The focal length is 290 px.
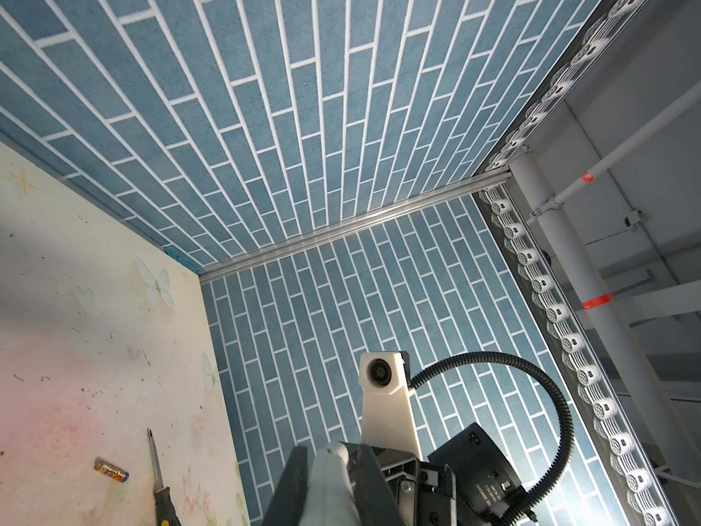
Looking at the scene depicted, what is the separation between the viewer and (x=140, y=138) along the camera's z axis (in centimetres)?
41.1

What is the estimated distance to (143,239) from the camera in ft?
1.765

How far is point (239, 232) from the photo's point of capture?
0.722m

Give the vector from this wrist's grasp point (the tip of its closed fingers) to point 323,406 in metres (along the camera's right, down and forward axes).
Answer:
(-0.064, 0.292, 0.647)

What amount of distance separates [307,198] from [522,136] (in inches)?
22.38

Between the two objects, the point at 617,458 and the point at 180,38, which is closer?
the point at 180,38

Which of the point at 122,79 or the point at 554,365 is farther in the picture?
the point at 554,365

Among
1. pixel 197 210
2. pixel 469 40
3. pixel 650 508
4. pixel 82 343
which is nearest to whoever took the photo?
pixel 82 343

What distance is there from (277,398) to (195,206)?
481 millimetres

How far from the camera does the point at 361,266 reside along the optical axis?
85.4 centimetres

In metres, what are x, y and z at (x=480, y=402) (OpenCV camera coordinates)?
(0.329, 0.335, 0.754)

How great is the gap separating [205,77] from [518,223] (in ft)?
2.835

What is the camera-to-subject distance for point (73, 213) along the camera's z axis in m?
0.383

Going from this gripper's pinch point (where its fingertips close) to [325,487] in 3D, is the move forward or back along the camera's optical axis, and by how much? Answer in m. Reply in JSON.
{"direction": "back", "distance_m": 0.019}

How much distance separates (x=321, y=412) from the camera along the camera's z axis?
732 millimetres

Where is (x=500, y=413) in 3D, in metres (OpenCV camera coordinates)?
(0.374, 0.359, 0.748)

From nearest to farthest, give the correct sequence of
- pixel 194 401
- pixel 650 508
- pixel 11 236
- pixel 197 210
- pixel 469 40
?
pixel 11 236
pixel 469 40
pixel 194 401
pixel 197 210
pixel 650 508

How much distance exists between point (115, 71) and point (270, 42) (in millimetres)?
177

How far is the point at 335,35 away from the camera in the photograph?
39.6cm

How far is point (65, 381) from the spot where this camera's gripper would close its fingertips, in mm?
363

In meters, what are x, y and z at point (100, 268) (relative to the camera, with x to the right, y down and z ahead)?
(-0.361, 0.008, 0.398)

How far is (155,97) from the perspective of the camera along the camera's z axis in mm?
372

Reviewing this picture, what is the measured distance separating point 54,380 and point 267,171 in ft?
1.392

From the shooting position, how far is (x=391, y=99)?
1.728ft

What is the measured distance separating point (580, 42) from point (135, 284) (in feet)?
2.806

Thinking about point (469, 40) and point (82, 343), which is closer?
point (82, 343)

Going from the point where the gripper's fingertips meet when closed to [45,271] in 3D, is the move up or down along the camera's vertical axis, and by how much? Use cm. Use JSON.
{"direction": "up", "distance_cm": 5.0}
